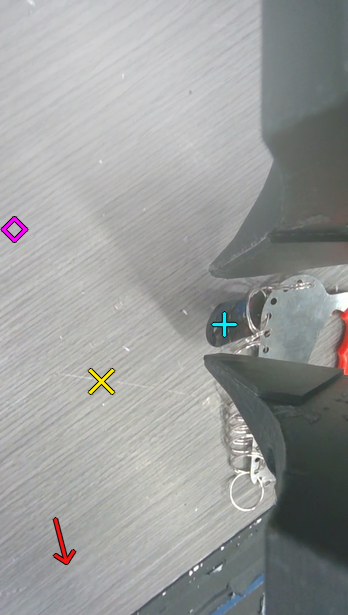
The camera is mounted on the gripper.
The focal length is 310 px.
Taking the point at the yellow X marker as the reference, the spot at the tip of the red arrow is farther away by 3 cm.
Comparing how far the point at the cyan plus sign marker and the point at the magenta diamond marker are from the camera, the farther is the point at the cyan plus sign marker.
